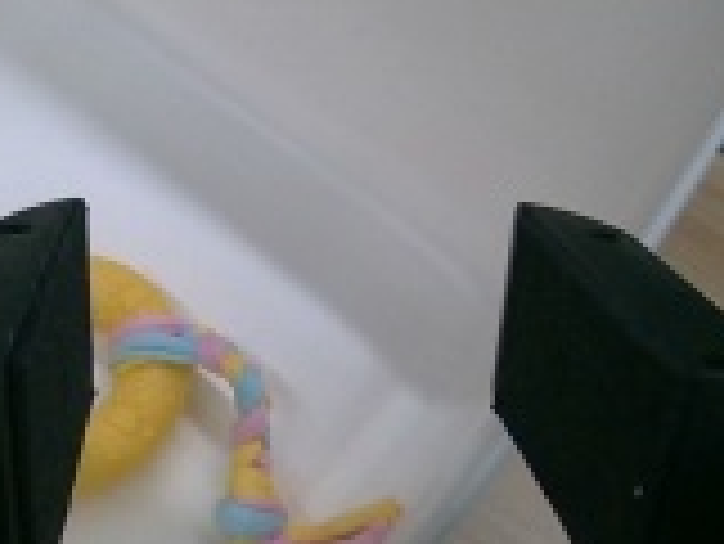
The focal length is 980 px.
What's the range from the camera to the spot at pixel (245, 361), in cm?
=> 28.0
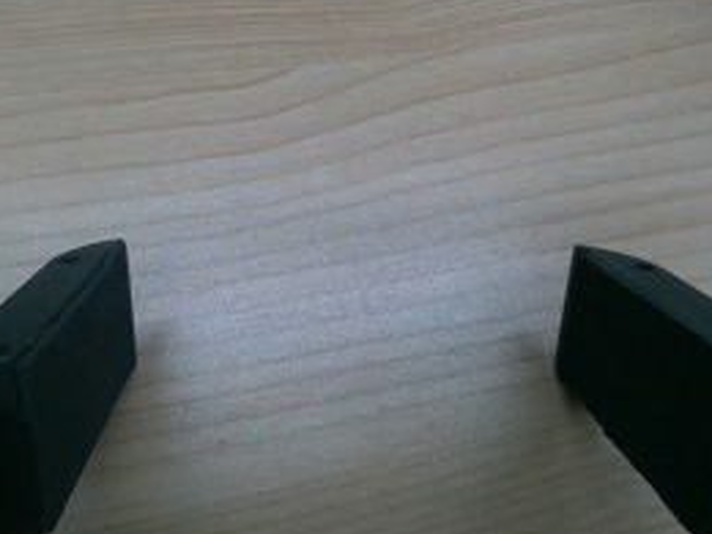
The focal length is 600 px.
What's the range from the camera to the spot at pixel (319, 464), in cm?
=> 10.3
